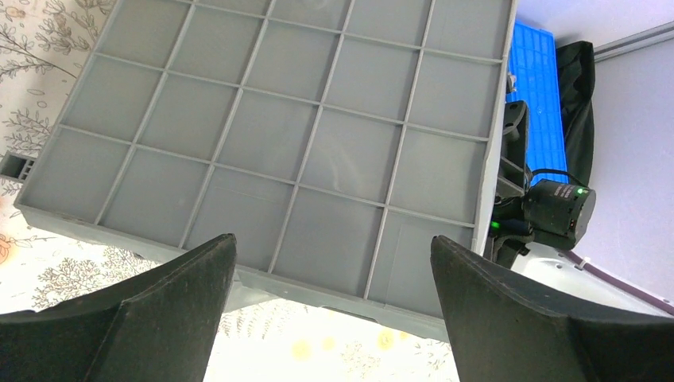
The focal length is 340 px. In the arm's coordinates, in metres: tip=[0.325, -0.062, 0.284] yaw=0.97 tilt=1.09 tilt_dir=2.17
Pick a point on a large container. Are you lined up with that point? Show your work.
Large container: at (286, 122)
Going straight down, the gripper lands at: (282, 235)
Offset right in the picture ≈ 0.004 m
Offset up in the picture ≈ 0.067 m
Picture right, in the arm's axes = (cos(yaw), sin(yaw)) = (cos(0.97), sin(0.97)) = (0.565, 0.825)
Picture up, in the arm's axes = (-sin(yaw), cos(yaw)) = (-0.825, 0.565)
Move = offset right × picture right + offset up × picture up = 0.004 × (0.565, 0.825) + 0.067 × (-0.825, 0.565) = (-0.053, 0.041) m
Target = tip + move = (0.325, -0.062) + (-0.053, 0.041) = (0.272, -0.021) m
Distance to move = √((-0.053)² + 0.041²) = 0.067 m
Lined up (within 0.02 m)? 0.067 ≥ 0.02, so no
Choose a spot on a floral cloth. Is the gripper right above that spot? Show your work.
Floral cloth: at (284, 340)
Going straight down, the gripper lands at: (282, 235)
Offset right in the picture ≈ 0.114 m
Offset up in the picture ≈ -0.136 m
Picture right, in the arm's axes = (cos(yaw), sin(yaw)) = (cos(0.97), sin(0.97)) = (0.565, 0.825)
Picture up, in the arm's axes = (-sin(yaw), cos(yaw)) = (-0.825, 0.565)
Move = offset right × picture right + offset up × picture up = 0.114 × (0.565, 0.825) + (-0.136) × (-0.825, 0.565) = (0.177, 0.017) m
Target = tip + move = (0.325, -0.062) + (0.177, 0.017) = (0.502, -0.045) m
Distance to move = √(0.177² + 0.017²) = 0.178 m
Lined up (within 0.02 m)? 0.178 ≥ 0.02, so no
